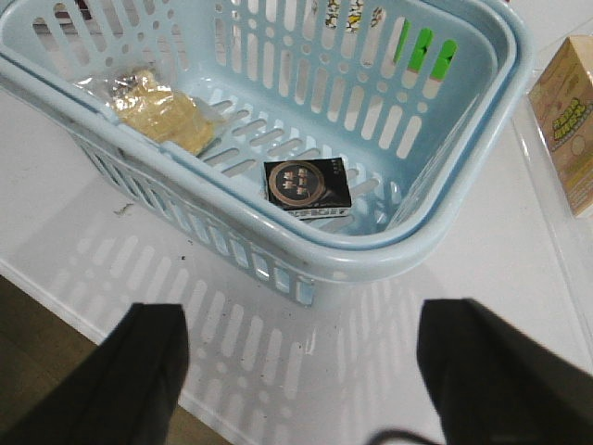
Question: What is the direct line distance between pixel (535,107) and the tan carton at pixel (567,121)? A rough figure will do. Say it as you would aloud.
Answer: six centimetres

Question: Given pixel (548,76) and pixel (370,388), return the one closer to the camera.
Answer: pixel (370,388)

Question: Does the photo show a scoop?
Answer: no

